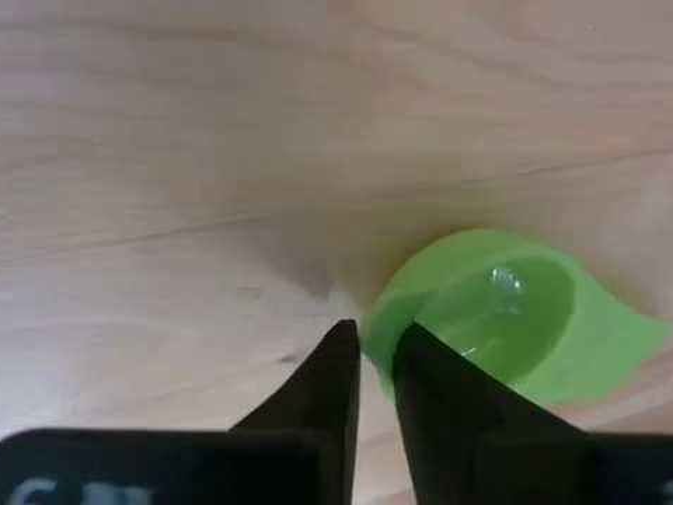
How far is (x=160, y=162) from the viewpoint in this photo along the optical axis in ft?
0.279

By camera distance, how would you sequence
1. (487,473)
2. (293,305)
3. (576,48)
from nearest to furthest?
1. (487,473)
2. (576,48)
3. (293,305)

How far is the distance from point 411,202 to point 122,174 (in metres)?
0.064

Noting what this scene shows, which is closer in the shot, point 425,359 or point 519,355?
point 425,359

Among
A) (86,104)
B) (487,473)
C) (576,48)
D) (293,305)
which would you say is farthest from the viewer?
(293,305)

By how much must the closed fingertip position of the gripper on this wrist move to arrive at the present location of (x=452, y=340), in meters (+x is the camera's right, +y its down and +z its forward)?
(0.024, 0.005, 0.020)

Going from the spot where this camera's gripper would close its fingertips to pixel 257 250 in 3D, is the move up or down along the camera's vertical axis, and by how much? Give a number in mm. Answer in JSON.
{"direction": "up", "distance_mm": 21}

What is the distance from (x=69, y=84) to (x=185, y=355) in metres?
0.070

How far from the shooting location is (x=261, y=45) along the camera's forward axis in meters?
0.078

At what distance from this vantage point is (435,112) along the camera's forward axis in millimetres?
97

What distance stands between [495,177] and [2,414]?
13.5 centimetres

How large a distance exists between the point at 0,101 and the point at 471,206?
10.0cm

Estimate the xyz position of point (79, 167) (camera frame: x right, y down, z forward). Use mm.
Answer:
(-46, -15, 80)

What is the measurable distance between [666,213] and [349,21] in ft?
0.432

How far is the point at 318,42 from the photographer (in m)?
0.080

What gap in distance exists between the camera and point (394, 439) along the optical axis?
0.167m

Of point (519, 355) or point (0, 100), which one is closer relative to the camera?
point (0, 100)

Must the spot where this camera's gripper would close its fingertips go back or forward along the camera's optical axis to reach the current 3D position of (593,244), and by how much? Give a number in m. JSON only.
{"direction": "forward", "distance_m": 0.039}

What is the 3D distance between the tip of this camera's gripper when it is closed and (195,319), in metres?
0.043

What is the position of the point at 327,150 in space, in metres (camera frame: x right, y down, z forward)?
(-0.002, -0.021, 0.094)

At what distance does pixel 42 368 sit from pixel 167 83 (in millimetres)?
73

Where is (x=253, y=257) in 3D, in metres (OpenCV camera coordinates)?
(-0.019, 0.001, 0.105)

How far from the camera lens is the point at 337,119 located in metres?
0.090

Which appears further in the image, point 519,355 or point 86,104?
point 519,355

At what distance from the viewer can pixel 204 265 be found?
10.2 centimetres

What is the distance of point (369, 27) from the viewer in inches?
3.21

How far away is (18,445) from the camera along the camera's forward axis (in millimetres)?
35
